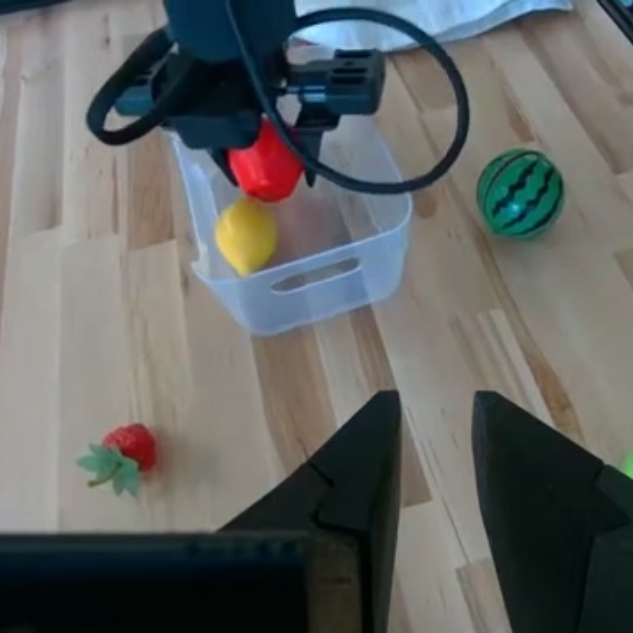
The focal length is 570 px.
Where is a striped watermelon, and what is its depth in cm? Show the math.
Position in the image: (521, 192)
Opposite edges: (477, 193), (563, 193)
Span in the image = 563 − 477 = 86 px
Real span ≈ 6.0 cm
Depth = focal length × real span ÷ span in the image = 570 × 6.0 ÷ 86 = 39.8 cm
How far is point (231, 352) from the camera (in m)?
0.396
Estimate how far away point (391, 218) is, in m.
0.439
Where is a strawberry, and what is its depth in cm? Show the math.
Position in the image: (122, 458)
Opposite edges: (104, 482), (141, 425)
Span in the image = √((141 − 104)² + (482 − 425)²) = 68 px
Real span ≈ 3.8 cm
Depth = focal length × real span ÷ span in the image = 570 × 3.8 ÷ 68 = 31.9 cm
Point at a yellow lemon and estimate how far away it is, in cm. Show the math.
Position in the image: (247, 227)
Opposite edges: (225, 209), (267, 259)
Span in the image = √((267 − 225)² + (259 − 209)²) = 65 px
Real span ≈ 4.3 cm
Depth = focal length × real span ÷ span in the image = 570 × 4.3 ÷ 65 = 37.7 cm
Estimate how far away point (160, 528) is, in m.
0.339
